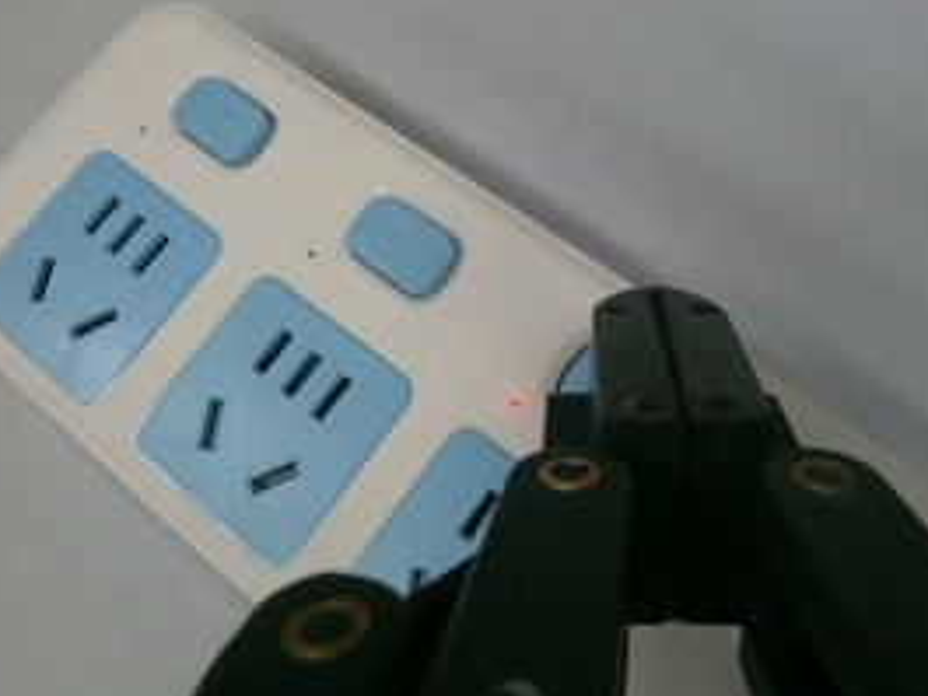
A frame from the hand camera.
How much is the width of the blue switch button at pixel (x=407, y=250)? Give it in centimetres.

1.2 cm

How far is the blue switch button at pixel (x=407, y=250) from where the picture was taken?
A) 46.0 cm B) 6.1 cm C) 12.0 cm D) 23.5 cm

C)

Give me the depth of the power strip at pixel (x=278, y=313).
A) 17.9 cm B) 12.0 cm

B)

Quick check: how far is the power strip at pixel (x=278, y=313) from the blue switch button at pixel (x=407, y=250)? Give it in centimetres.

2.3 cm

